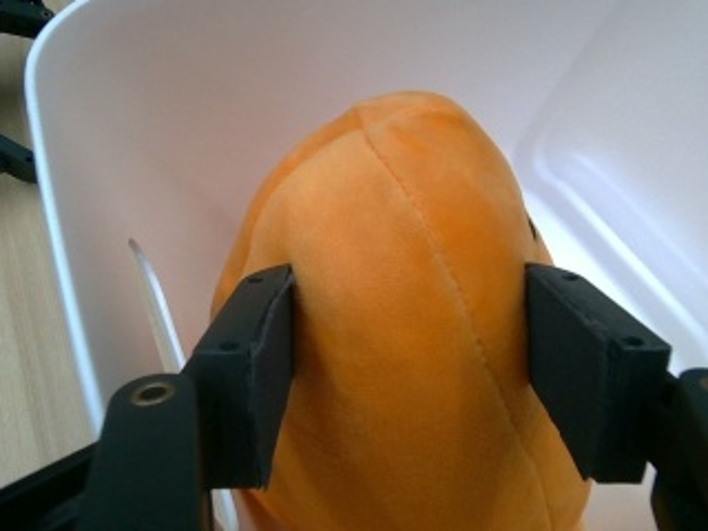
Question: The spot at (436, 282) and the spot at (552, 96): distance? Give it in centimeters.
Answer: Approx. 21 cm.

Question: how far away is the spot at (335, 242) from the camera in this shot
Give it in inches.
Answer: Approx. 4 in.

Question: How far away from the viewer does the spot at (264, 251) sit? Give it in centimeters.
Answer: Approx. 10 cm.

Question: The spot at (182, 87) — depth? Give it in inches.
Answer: Approx. 6 in.

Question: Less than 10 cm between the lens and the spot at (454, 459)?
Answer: Yes.

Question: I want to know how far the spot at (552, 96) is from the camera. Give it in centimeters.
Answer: Approx. 25 cm.

